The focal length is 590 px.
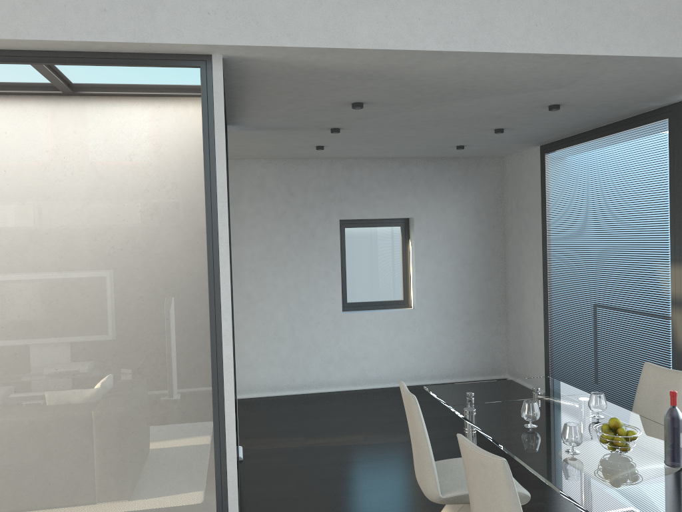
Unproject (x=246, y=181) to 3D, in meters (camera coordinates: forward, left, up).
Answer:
(6.67, 1.06, 0.85)

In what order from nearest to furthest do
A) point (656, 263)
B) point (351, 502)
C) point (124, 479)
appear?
point (124, 479), point (351, 502), point (656, 263)

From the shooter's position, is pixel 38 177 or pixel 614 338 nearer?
pixel 38 177

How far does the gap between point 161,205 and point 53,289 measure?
648 mm

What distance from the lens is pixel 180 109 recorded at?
2919mm

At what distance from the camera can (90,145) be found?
285 cm

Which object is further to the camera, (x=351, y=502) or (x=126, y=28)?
(x=351, y=502)

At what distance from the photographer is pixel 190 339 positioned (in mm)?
2952

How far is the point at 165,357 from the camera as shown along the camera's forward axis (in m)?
2.93

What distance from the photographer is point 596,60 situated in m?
3.24

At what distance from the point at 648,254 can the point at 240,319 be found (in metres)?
4.17

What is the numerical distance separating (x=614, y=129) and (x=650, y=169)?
581 millimetres

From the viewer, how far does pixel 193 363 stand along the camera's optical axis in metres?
2.96

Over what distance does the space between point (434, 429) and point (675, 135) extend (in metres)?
3.14

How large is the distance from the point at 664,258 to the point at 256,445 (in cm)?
366

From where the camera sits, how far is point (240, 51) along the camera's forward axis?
9.50 ft

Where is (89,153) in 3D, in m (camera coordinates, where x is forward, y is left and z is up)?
(2.85, 1.21, 0.50)

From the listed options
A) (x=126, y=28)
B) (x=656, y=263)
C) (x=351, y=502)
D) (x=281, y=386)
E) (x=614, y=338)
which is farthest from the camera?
(x=281, y=386)

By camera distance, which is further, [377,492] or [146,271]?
[377,492]

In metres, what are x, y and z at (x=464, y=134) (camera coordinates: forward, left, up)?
(5.46, -1.14, 1.12)

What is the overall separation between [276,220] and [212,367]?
3.90 metres

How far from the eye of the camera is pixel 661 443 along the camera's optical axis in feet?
9.31

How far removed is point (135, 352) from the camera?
9.53 ft
